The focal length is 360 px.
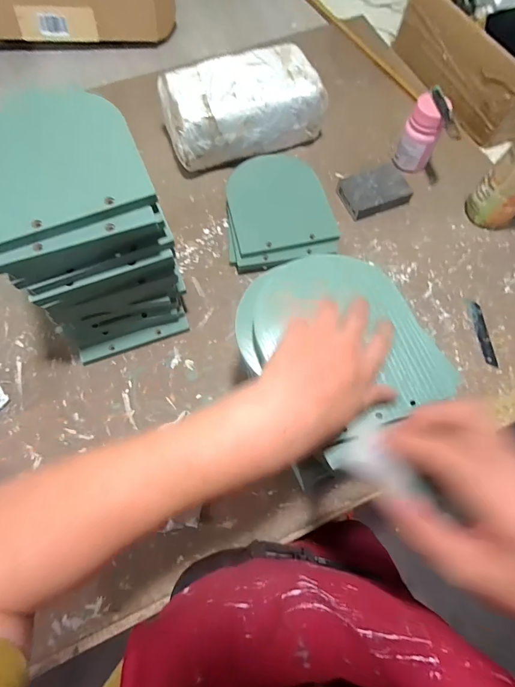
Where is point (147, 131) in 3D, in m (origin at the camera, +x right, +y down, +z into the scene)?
(-0.200, -0.385, 0.646)

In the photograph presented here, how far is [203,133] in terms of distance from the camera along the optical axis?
533 millimetres

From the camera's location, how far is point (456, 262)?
1.811ft

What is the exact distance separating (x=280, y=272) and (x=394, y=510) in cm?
23.3

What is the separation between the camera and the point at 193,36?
2.473 ft

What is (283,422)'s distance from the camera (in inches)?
8.73

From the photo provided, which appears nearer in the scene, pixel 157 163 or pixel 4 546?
pixel 4 546

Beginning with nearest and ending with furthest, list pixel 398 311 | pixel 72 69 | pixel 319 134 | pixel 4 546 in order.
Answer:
pixel 4 546 → pixel 398 311 → pixel 319 134 → pixel 72 69

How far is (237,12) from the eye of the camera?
775mm

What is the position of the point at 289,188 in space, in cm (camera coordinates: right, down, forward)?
(4.8, -23.7, 54.6)

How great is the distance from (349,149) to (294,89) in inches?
6.00

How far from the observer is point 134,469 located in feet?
0.681

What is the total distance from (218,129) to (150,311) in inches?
11.73

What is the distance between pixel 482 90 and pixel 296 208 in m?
0.416

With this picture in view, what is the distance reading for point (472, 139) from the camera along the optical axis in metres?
0.668

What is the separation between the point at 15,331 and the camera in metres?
0.504

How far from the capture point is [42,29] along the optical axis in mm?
689

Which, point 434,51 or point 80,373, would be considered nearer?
point 80,373

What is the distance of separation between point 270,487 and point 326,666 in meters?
0.266

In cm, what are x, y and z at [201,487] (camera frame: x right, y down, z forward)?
(-3.3, 8.5, 20.9)

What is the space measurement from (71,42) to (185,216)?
0.489 meters

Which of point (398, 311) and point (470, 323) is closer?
point (398, 311)

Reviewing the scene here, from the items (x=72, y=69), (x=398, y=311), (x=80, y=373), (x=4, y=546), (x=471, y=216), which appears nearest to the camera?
(x=4, y=546)
